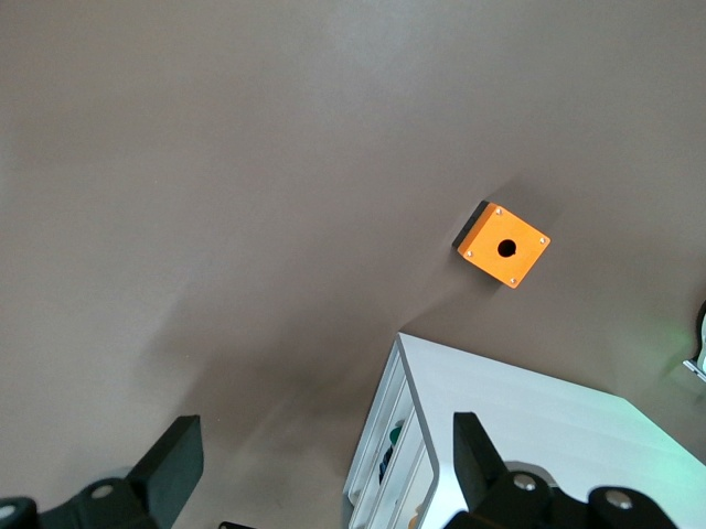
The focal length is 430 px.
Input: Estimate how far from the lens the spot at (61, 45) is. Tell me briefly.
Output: The depth at the spot at (61, 45) is 49.0 centimetres.
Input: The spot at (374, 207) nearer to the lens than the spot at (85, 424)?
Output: yes
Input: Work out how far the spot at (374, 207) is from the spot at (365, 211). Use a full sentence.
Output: Taking depth into account, the spot at (374, 207) and the spot at (365, 211) are 1.2 centimetres apart.
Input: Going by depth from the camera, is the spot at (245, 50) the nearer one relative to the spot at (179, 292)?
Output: yes
